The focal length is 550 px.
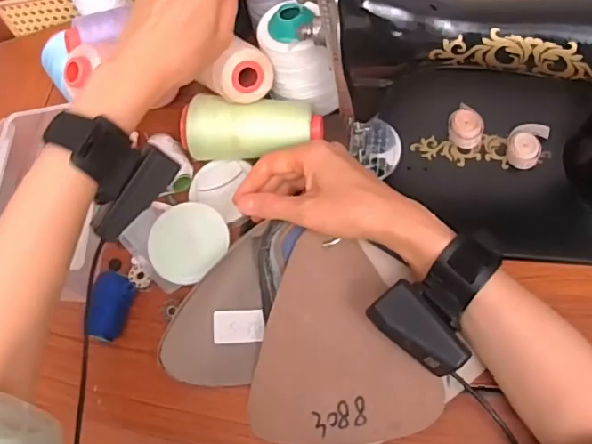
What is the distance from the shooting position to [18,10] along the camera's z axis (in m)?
0.589

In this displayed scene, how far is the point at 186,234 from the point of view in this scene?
16.19 inches

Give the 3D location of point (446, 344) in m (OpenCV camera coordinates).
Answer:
(0.096, 0.077, 0.332)

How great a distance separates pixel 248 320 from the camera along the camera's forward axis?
0.407 m

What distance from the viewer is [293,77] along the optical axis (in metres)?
0.421

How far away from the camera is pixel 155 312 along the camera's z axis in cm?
41.8

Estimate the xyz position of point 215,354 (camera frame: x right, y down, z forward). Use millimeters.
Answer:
(-60, 100, 401)

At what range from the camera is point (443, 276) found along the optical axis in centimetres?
34.2

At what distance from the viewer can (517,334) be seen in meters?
0.310

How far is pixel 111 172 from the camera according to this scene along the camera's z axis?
31.7cm

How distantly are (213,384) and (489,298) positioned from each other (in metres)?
0.207

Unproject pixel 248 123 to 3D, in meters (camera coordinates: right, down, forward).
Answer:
(-0.037, -0.076, 0.419)

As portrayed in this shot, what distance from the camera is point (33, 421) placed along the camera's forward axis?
252 millimetres
